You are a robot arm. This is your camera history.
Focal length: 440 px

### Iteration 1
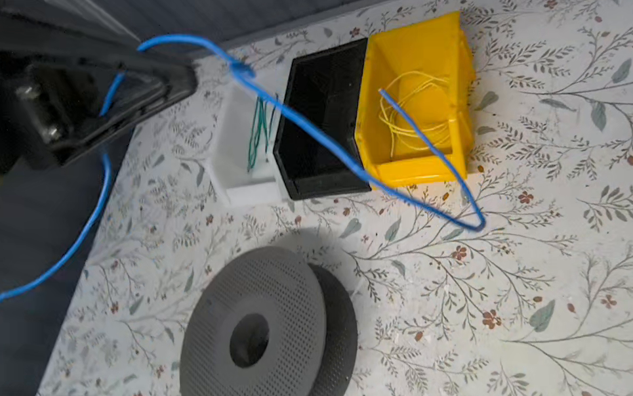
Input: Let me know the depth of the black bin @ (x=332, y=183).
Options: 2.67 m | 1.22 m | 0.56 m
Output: 0.56 m
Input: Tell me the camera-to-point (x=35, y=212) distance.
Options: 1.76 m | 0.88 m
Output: 0.88 m
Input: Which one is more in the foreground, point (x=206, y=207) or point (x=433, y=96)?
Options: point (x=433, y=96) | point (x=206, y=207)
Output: point (x=433, y=96)

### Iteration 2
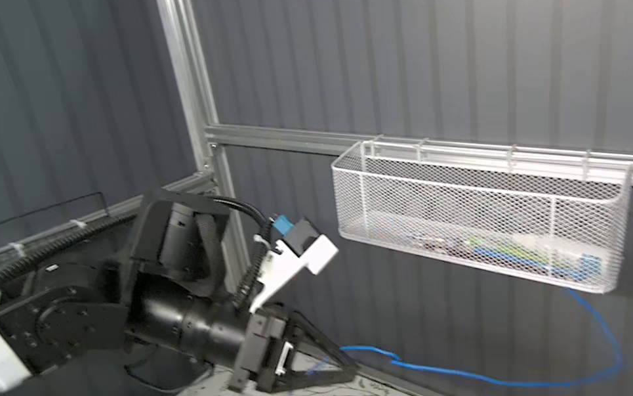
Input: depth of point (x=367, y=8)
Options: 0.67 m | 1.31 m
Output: 0.67 m
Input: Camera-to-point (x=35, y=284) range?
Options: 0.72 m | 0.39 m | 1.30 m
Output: 0.39 m
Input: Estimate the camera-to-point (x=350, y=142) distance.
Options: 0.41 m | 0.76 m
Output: 0.76 m
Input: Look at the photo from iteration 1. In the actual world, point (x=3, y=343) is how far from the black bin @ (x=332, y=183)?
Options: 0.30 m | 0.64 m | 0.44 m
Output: 0.64 m
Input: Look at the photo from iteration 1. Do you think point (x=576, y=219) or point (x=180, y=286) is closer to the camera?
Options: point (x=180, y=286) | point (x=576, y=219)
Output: point (x=576, y=219)
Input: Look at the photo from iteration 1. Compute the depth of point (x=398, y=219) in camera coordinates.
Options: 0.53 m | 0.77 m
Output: 0.53 m
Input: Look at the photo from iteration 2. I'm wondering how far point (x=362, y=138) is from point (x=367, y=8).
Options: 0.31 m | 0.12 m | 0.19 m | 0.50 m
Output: 0.19 m
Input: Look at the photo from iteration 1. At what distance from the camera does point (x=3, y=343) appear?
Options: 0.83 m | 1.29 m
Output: 0.83 m
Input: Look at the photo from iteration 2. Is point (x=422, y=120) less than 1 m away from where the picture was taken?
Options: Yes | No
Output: Yes
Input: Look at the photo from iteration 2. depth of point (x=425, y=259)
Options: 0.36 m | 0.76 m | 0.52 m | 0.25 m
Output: 0.76 m
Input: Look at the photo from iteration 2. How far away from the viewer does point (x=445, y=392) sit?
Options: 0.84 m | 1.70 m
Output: 0.84 m
